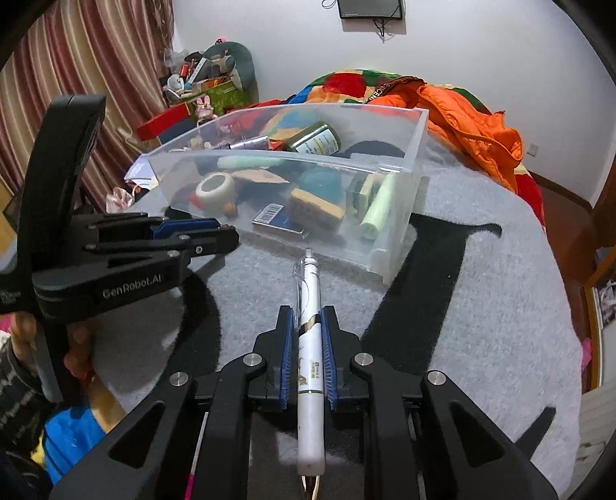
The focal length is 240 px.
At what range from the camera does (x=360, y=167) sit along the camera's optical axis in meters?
0.100

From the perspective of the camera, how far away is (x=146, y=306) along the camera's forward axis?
0.146 m

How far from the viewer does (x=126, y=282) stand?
8.6cm

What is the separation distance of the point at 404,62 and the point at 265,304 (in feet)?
5.719

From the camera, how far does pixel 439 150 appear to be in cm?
34.0

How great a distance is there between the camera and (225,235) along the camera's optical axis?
0.170 m

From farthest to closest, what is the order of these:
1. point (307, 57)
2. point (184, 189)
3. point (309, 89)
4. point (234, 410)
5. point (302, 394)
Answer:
point (307, 57) > point (309, 89) > point (184, 189) > point (302, 394) > point (234, 410)

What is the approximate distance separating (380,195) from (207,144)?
0.257 meters

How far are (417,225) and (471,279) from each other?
2.50 inches

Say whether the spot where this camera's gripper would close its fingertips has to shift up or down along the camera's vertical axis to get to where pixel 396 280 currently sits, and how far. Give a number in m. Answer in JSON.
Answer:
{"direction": "up", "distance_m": 0.021}

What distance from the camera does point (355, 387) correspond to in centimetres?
6.9

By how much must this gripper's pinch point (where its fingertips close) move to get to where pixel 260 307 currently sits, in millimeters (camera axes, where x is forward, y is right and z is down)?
(10, -26, -5)

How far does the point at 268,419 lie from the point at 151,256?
99 millimetres

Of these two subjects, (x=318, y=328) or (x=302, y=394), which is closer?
(x=302, y=394)

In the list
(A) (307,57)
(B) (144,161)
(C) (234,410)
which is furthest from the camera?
(A) (307,57)

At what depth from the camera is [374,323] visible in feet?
0.406

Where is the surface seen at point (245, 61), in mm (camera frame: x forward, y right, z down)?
(1338, -443, -1495)

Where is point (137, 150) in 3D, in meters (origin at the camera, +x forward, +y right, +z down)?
(1.394, -1.299, -0.824)

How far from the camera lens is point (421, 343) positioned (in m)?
0.111

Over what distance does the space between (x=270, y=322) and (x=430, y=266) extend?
0.110 meters

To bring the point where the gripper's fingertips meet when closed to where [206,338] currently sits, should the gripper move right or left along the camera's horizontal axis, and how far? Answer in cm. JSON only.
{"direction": "left", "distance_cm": 5.8}

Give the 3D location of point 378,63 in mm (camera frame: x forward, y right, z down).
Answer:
(1155, 508, -1294)

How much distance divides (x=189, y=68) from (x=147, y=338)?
2208 mm

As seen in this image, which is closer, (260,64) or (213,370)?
(213,370)

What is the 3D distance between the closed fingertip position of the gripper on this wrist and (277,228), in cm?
7.1

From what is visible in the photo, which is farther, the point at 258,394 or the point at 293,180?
the point at 293,180

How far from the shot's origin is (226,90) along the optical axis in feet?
4.580
